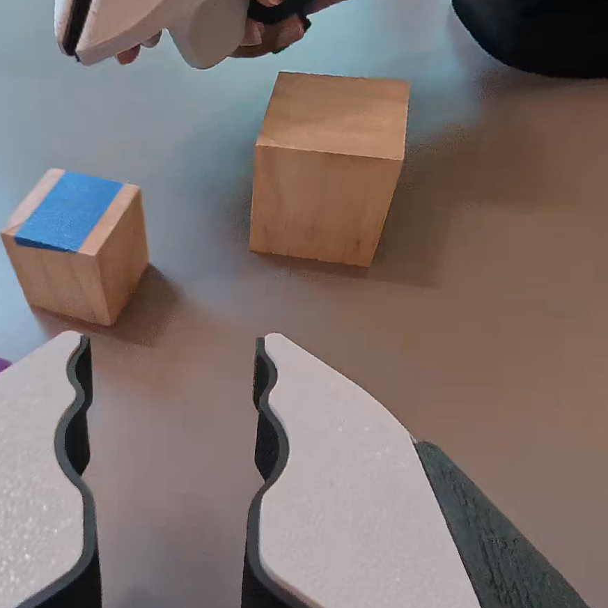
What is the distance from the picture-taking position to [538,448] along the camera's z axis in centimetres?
20.1

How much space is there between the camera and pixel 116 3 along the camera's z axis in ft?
0.59

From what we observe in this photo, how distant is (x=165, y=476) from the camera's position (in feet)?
0.57

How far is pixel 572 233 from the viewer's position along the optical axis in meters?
0.27

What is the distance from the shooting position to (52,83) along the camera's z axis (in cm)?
31.9

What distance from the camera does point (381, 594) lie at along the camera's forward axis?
6.9cm

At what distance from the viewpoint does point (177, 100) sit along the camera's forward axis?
0.32m

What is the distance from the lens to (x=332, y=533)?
0.08 metres

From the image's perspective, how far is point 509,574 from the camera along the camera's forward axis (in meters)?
0.08
